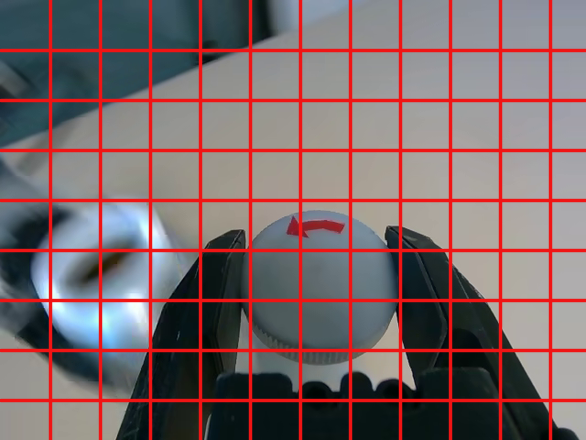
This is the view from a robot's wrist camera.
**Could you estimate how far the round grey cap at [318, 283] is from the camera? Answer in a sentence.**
The camera is 10.6 centimetres from the round grey cap at [318, 283].

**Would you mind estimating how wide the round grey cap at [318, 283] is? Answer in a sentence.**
I'd say 4.8 centimetres.

